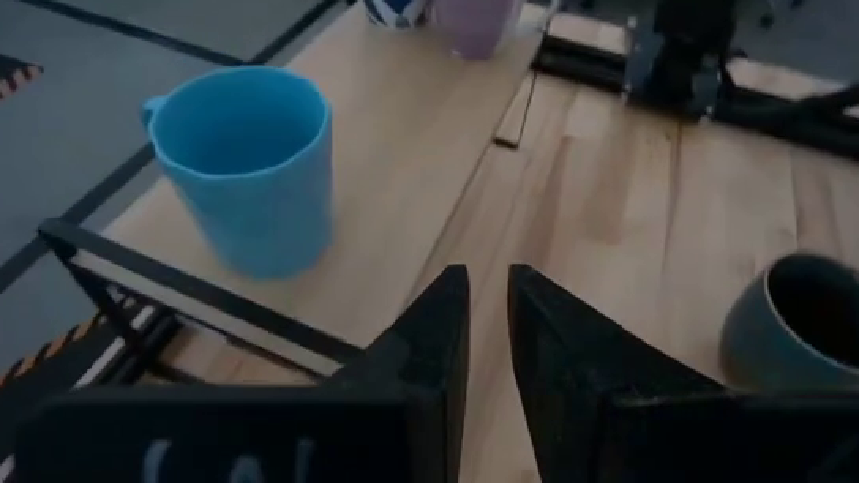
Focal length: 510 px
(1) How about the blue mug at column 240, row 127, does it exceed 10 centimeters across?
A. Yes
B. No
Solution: B.
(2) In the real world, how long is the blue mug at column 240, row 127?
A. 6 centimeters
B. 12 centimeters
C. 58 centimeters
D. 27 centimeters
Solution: B.
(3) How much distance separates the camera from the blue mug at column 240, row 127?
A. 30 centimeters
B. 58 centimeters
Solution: A.
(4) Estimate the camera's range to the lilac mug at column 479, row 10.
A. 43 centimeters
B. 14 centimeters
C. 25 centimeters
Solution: A.
